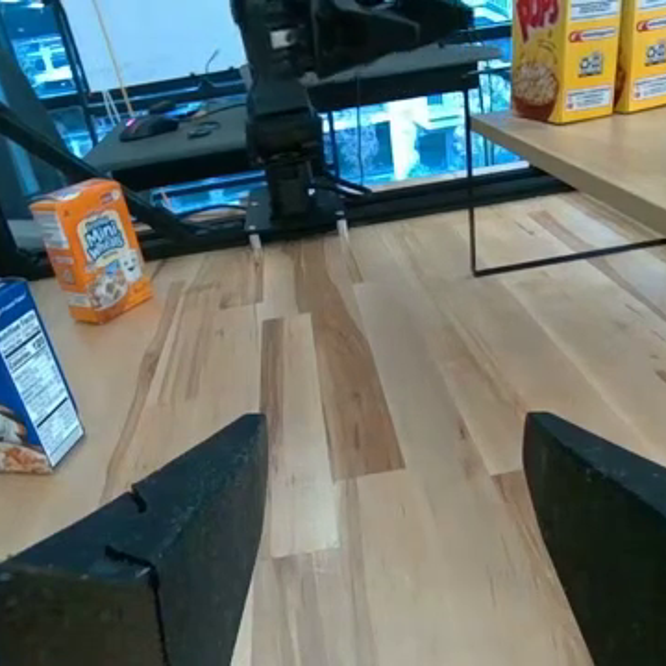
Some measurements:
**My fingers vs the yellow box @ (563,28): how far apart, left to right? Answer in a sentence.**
It comes to 13.1 centimetres to the right.

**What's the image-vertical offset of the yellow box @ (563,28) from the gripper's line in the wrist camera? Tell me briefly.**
Should be 10.6 centimetres up.

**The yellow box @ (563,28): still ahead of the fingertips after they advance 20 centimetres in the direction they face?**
Yes.

